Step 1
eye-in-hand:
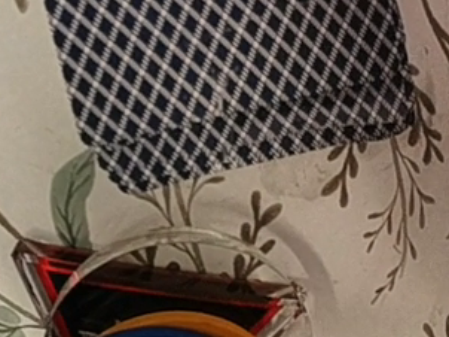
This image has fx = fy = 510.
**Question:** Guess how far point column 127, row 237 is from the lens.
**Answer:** Approximately 0.116m

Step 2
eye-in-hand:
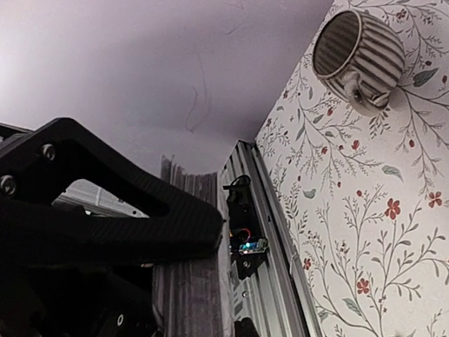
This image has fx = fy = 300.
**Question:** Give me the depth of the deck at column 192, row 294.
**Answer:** Approximately 0.075m

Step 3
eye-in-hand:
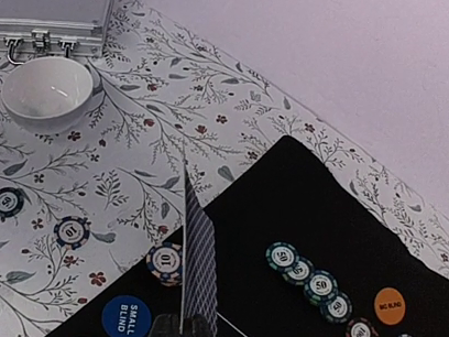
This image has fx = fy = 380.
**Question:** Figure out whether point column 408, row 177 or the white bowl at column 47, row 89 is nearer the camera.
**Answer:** The white bowl at column 47, row 89

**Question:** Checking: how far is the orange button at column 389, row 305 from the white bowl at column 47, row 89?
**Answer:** Approximately 0.526m

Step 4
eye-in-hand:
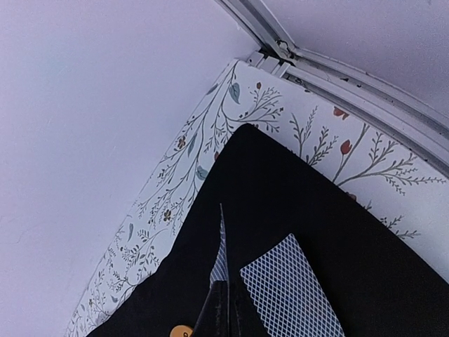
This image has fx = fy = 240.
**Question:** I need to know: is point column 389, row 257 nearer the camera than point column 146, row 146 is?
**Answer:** Yes

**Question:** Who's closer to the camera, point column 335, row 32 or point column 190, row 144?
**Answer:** Point column 335, row 32

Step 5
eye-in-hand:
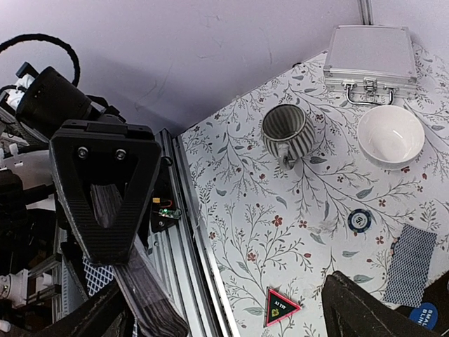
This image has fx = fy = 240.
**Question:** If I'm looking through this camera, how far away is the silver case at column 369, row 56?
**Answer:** Approximately 0.412m

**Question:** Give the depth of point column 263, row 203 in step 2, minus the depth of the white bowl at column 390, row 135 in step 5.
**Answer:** 0.121m

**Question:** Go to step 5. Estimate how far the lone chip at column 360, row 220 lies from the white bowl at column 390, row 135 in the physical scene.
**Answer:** Approximately 0.164m

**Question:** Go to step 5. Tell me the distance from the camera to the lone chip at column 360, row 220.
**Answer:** Approximately 0.335m

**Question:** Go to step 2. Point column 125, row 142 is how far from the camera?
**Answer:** Approximately 0.643m

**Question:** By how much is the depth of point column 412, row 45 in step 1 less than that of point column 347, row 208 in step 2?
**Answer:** 0.183m

